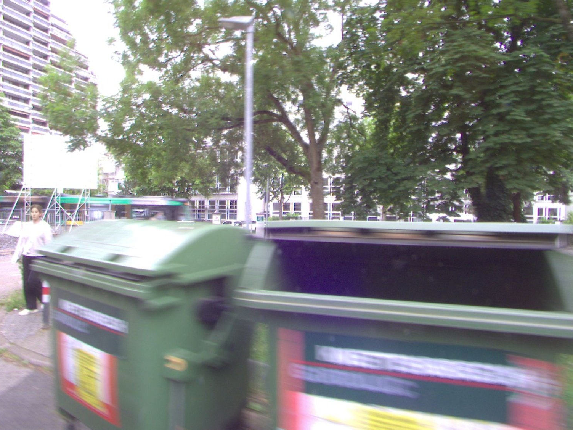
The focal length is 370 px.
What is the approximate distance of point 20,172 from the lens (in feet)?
91.7

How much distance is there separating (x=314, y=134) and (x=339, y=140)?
7287 millimetres

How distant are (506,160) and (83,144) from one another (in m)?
12.5

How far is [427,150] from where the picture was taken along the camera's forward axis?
56.6ft

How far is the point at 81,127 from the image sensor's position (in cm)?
861

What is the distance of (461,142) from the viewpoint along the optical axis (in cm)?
1649

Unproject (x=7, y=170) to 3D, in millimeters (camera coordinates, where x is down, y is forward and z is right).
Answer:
(-3327, 27987, -21688)

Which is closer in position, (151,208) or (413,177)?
(413,177)

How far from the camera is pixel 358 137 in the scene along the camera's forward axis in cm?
2020

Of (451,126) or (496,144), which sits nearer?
(496,144)

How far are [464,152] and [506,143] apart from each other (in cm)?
332

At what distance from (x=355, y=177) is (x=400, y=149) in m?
2.24

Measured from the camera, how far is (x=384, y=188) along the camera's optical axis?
15791 millimetres

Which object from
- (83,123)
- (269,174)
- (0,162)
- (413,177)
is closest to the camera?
(83,123)

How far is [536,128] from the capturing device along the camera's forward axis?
1236 cm

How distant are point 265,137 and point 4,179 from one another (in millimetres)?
25432

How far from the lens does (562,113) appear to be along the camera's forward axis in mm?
11800

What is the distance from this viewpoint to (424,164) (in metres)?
15.1

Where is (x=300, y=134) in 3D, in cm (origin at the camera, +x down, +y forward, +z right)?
(-268, 1304, 50)

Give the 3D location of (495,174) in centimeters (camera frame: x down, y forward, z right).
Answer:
(-152, 1518, 818)

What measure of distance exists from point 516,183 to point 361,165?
206 inches

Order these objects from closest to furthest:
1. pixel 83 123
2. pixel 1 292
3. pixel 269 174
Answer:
pixel 1 292 < pixel 83 123 < pixel 269 174
